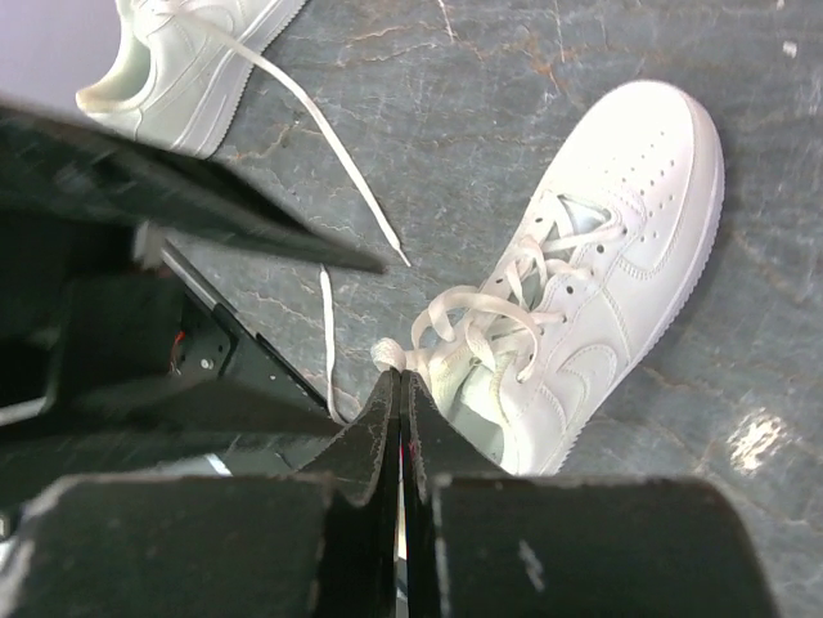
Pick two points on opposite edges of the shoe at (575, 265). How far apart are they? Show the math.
Real size ≈ 9.6 cm
Endpoints: (522, 221), (660, 334)
Apparent size = √((660 − 522)² + (334 − 221)²) = 178 px
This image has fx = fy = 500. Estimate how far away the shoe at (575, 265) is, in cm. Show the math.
Distance = focal length × real size ÷ apparent size = 500 × 9.6 ÷ 178 = 27.0 cm
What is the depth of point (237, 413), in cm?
16.9
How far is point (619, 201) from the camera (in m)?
0.244
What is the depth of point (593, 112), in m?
0.271
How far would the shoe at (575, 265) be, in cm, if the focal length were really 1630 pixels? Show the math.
Distance = focal length × real size ÷ apparent size = 1630 × 9.6 ÷ 178 = 87.9 cm
